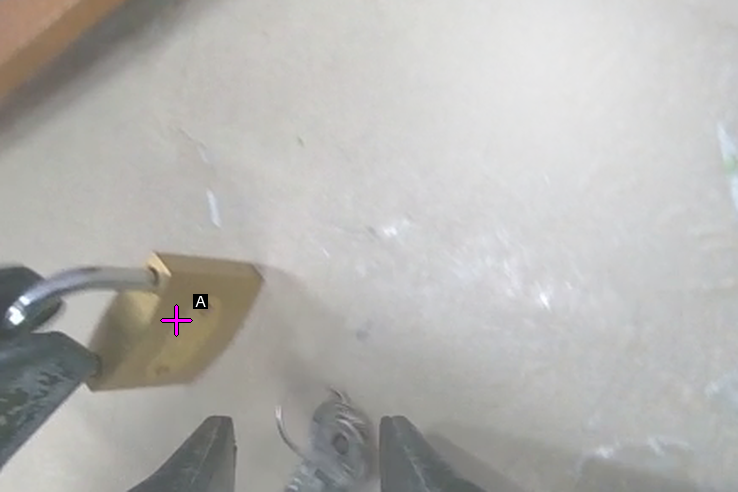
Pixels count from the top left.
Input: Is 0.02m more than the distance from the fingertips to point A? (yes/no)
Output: no
